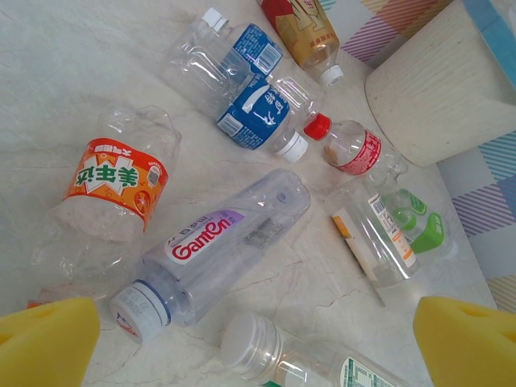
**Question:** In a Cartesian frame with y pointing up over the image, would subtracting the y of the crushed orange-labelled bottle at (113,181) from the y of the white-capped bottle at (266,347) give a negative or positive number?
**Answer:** negative

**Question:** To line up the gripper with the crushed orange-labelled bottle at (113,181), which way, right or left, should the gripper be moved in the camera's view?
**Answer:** left

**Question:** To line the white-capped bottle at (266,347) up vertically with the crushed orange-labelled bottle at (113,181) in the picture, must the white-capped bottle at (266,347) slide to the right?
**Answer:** no

